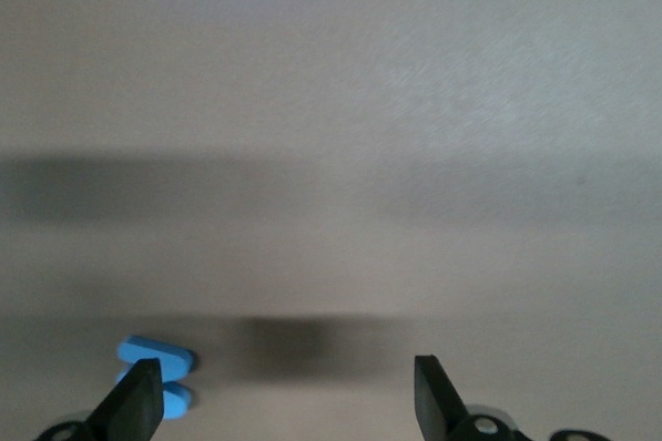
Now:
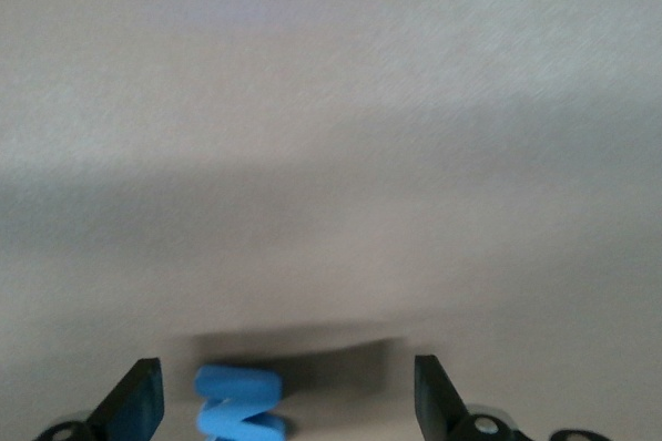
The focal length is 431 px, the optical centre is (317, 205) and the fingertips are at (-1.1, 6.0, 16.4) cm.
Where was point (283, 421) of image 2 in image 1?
[189, 391]
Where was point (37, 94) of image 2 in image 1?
[46, 76]
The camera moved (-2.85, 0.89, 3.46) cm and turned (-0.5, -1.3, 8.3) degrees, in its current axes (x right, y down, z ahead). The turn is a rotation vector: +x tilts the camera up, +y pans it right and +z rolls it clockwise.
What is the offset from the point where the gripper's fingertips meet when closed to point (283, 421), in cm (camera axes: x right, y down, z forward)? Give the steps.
Match in image 1: (189, 391)
Lens distortion: small
With the camera's turn undone = (189, 391) rotated by (0.5, 1.3, -8.3) degrees = (228, 401)
Disparity in x = 228 − 283 = -55 px
Pixels from centre = 228 − 317 = -89 px
Depth = (focal length × move right − pixels from centre × move ahead) / disparity = (431 × (-2.85) − (-89) × 3.46) / (-55) = (-1228.35 − (-307.94)) / (-55) = -920.41 / (-55) = 16.7 cm
Right of the camera = (x − centre x) × depth / focal length = (283 − 317) × 16.7 / 431 = -1.3 cm
Down from the camera = (y − centre y) × depth / focal length = (421 − 205) × 16.7 / 431 = 8.4 cm
Offset = (right, down, depth) − fingertips = (-1.3, 8.4, 16.7) − (-1.1, 6.0, 16.4) = (-0.2, 2.4, 0.3) cm
Is that point where the fingertips would close? no
